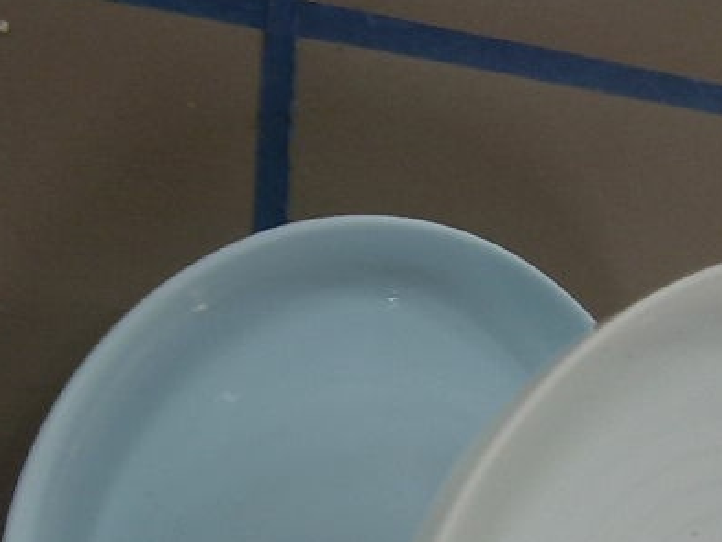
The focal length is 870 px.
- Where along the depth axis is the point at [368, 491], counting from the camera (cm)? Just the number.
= 21.9
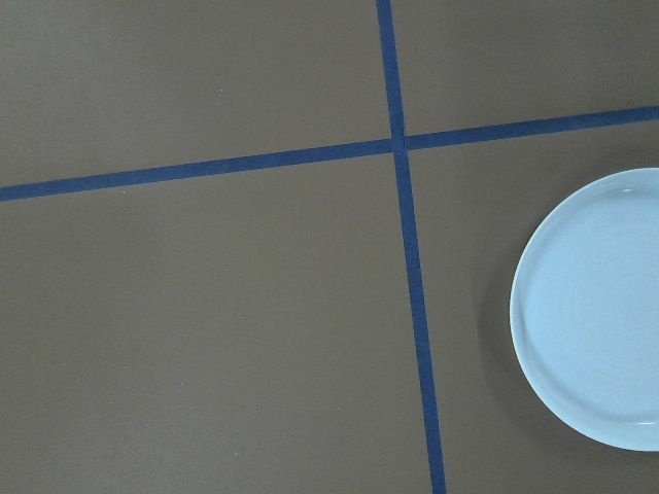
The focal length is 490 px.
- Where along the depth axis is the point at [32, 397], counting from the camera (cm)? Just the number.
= 36.6
